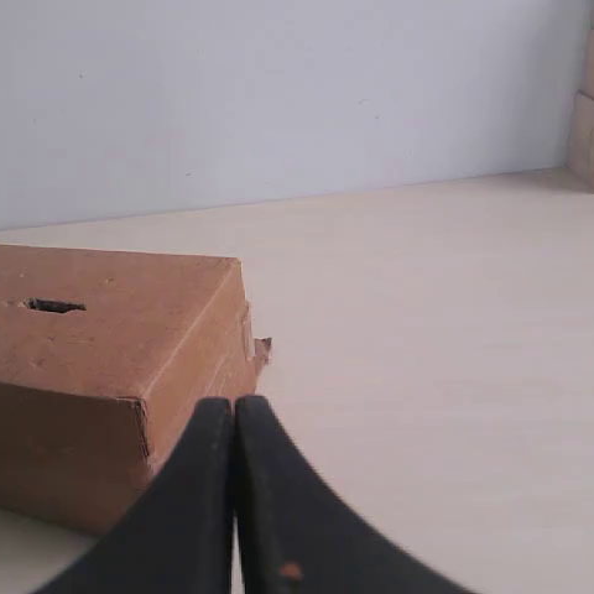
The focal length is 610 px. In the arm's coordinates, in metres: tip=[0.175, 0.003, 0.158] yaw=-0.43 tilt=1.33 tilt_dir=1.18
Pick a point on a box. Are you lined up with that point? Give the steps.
Box: at (53, 373)
Going straight down, the gripper lands: below the picture
Error right in the picture ≈ -0.098 m
Error up in the picture ≈ 0.143 m
Picture right, in the arm's axes = (cos(yaw), sin(yaw)) = (cos(-0.43), sin(-0.43)) = (0.909, -0.417)
Picture up, in the arm's axes = (-sin(yaw), cos(yaw)) = (0.417, 0.909)
Move = error right * picture right + error up * picture up = -0.098 * (0.909, -0.417) + 0.143 * (0.417, 0.909) = (-0.029, 0.171) m
Goal = tip + move = (0.175, 0.003) + (-0.029, 0.171) = (0.146, 0.174) m
Length of the move = sqrt((-0.029)^2 + 0.171^2) = 0.173 m
Lined up (within 0.02 m)? 0.173 >= 0.02, so no
